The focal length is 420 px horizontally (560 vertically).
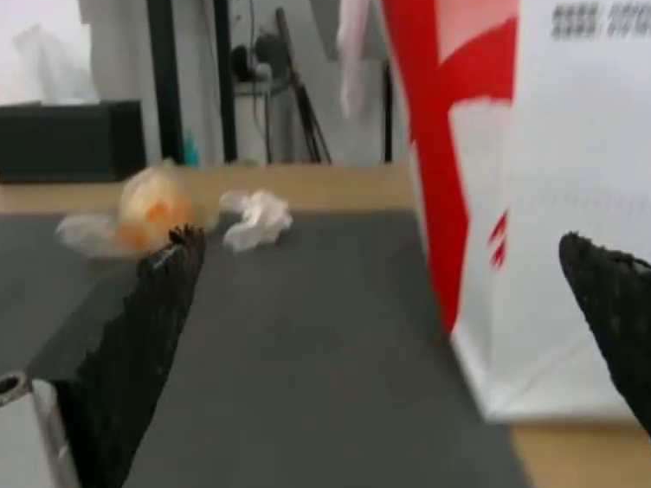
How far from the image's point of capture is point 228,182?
679 millimetres

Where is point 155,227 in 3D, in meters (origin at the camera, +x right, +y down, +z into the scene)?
(-0.173, -0.012, 0.439)

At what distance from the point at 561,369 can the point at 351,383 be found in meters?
0.123

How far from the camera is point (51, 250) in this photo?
0.460 m

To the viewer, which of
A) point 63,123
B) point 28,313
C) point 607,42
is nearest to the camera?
point 607,42

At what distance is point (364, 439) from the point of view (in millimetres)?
233

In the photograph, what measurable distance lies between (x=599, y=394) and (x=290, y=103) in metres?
2.586

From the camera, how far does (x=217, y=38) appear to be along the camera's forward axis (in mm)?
1449

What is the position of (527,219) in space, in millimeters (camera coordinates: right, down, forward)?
(105, -10, 212)

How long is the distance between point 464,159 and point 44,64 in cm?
77.3

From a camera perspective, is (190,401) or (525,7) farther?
(190,401)

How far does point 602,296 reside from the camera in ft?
0.328

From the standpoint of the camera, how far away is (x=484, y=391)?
0.768 ft

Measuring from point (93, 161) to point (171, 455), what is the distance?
2.052 feet

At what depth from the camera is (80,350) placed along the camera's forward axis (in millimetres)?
80

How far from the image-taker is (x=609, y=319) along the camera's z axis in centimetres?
9.8

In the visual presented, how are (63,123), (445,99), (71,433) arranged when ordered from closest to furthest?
(71,433) < (445,99) < (63,123)

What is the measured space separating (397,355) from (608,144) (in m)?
0.161

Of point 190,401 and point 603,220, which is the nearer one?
point 603,220

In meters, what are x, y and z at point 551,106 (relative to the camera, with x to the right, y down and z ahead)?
(0.112, -0.051, 0.202)

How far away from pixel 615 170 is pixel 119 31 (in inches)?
37.39

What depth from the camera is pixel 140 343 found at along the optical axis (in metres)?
0.094
